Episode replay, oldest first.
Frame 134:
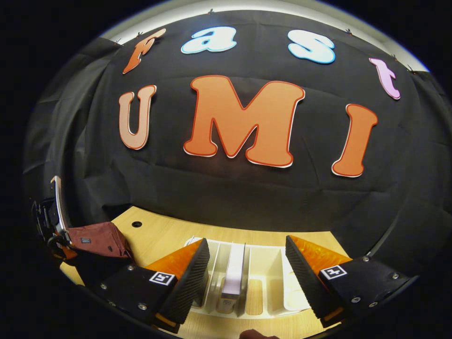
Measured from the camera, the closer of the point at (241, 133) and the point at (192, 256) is the point at (192, 256).
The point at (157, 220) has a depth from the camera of 26in.
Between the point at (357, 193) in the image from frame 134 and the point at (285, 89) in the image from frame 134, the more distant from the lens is the point at (357, 193) in the image from frame 134.
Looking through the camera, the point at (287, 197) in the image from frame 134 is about 20in away.
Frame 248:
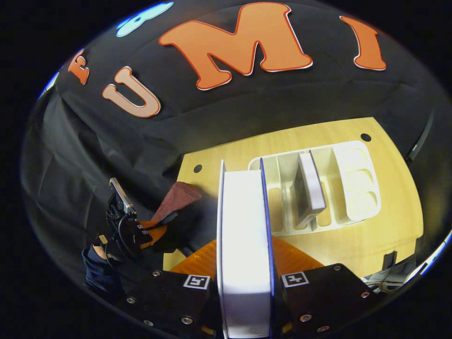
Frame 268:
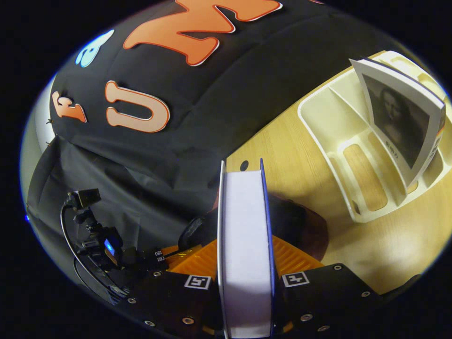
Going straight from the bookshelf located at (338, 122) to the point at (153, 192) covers 34in.
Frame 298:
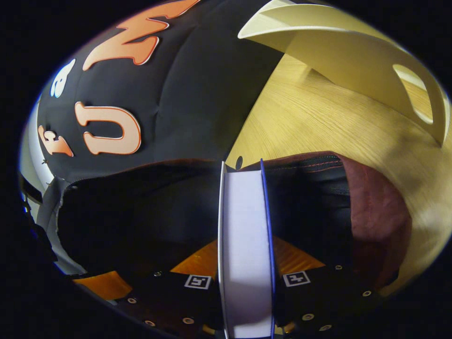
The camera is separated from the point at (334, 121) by 7in.
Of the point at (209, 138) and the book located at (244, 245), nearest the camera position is the book located at (244, 245).
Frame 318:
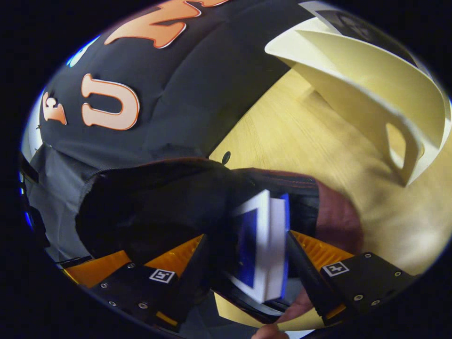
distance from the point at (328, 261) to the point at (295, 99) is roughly 16in
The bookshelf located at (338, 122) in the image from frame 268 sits 10in from the camera.
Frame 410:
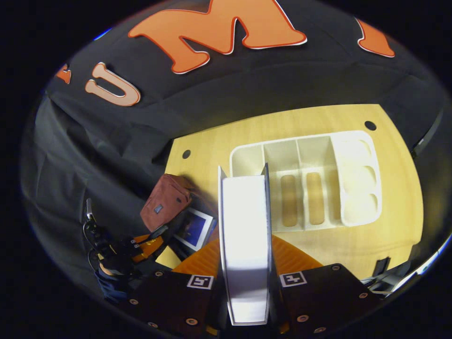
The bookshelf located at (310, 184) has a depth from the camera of 16in.
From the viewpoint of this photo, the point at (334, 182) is 15in away.
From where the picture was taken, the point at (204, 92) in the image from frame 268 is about 16in away.
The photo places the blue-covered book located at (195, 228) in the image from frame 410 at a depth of 20in.
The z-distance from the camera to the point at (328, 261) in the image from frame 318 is 3in.
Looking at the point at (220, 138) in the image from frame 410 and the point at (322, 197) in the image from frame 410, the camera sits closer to the point at (322, 197) in the image from frame 410.
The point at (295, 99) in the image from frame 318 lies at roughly 13in from the camera.
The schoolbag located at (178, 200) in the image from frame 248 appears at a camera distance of 23in.
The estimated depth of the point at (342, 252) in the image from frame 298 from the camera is 4in.
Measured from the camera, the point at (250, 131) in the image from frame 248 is 27in away.
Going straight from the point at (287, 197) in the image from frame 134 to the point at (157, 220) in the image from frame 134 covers 24in.
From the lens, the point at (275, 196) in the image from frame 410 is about 18in away.
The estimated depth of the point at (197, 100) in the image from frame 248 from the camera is 19in.
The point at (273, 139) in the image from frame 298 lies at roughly 14in from the camera.
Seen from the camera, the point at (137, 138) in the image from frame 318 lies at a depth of 21in.
